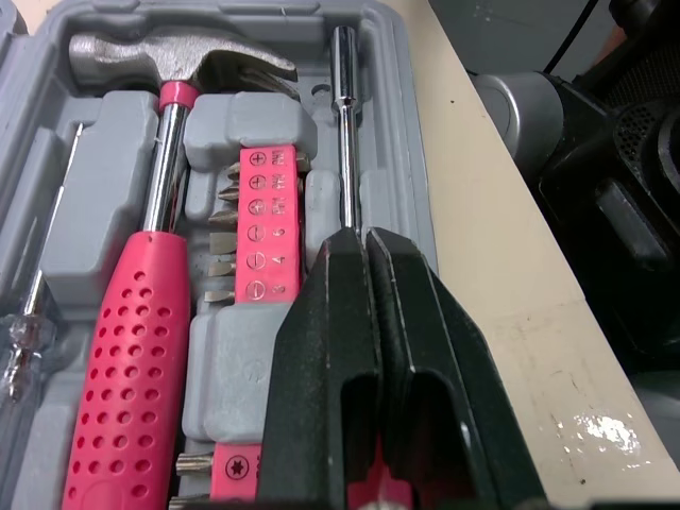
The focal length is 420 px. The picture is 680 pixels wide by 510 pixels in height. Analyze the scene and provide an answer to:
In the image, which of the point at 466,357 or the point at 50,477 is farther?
the point at 50,477

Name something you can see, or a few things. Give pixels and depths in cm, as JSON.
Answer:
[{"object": "driver", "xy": [343, 128], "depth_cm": 12.8}]

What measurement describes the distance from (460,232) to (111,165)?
106 millimetres

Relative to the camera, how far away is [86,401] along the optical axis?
88 millimetres

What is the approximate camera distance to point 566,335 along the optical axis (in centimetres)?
12.1

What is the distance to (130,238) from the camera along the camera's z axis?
107mm

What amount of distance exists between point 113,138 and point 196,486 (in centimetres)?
9.5

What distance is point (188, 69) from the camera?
12.6cm

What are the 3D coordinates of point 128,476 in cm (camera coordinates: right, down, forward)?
(-4.2, 4.4, 8.1)

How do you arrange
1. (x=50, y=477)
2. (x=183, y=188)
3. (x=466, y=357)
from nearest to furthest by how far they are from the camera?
(x=466, y=357) → (x=50, y=477) → (x=183, y=188)

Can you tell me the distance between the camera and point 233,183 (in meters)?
0.121

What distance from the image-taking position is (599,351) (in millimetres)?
119

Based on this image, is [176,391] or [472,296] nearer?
[176,391]

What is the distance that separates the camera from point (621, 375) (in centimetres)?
11.6

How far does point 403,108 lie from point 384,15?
0.039 meters

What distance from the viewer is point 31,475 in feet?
0.294

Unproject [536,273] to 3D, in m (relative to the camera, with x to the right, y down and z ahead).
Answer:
(0.062, 0.006, 0.130)

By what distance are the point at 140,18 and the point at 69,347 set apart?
0.342ft
